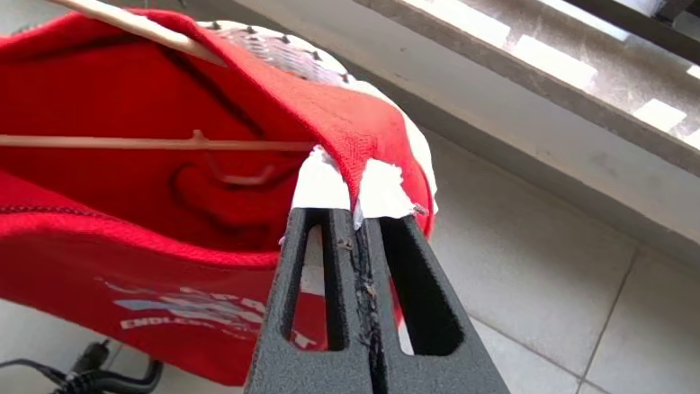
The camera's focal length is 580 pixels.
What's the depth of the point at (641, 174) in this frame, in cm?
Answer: 81.4
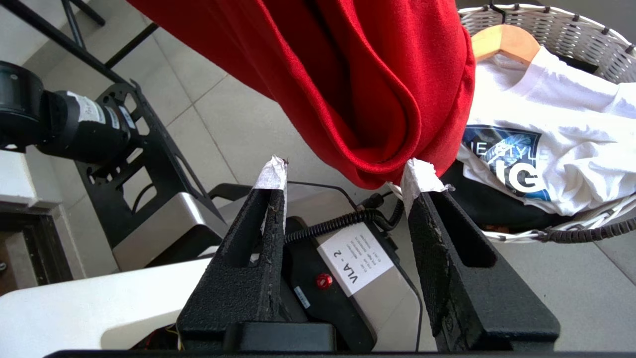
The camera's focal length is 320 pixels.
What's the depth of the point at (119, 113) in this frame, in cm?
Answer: 46.5
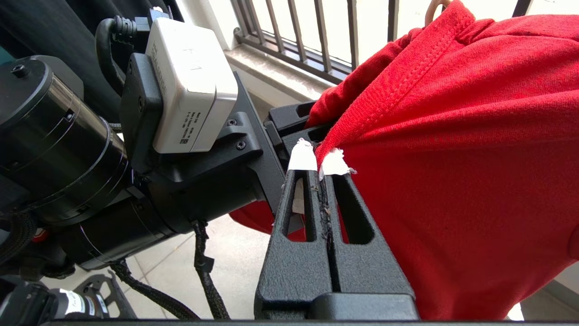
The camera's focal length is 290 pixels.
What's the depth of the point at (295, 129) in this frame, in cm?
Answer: 20.5
